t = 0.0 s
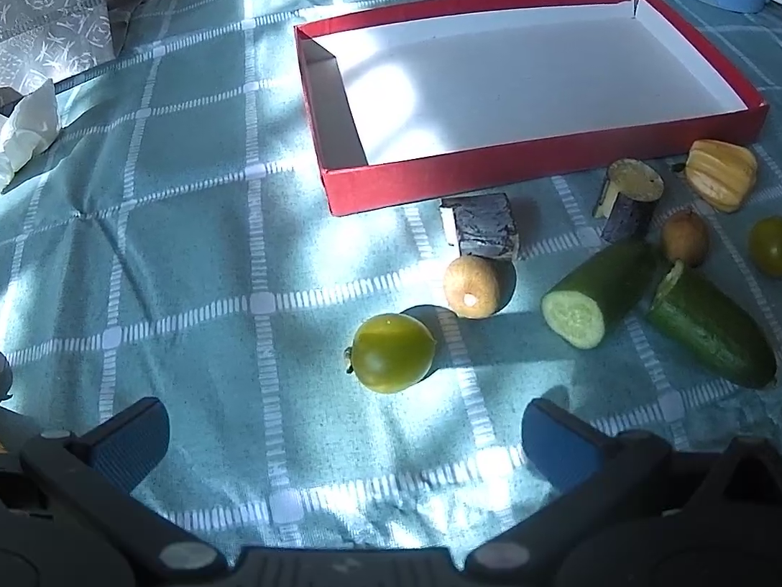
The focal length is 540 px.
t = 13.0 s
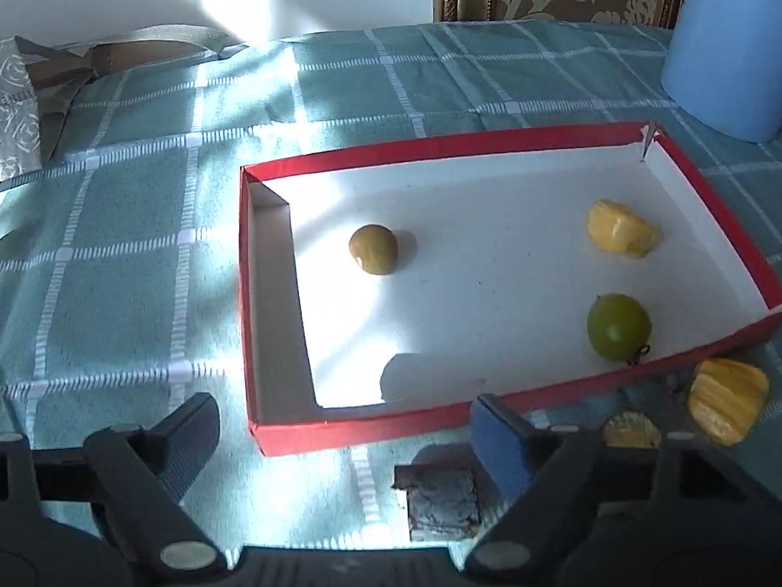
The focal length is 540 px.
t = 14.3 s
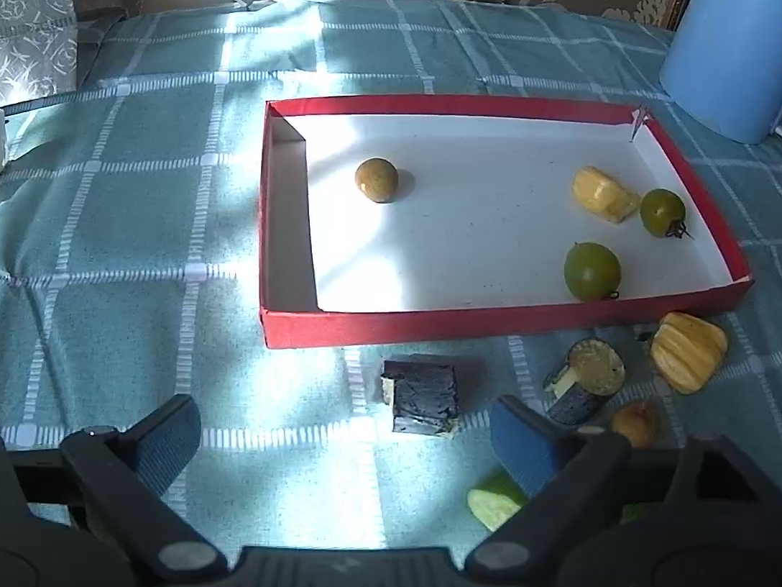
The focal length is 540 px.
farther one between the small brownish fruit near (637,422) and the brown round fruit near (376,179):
brown round fruit
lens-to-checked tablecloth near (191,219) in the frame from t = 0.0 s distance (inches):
12
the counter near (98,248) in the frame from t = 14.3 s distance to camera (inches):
12
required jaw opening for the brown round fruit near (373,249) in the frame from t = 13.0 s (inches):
1
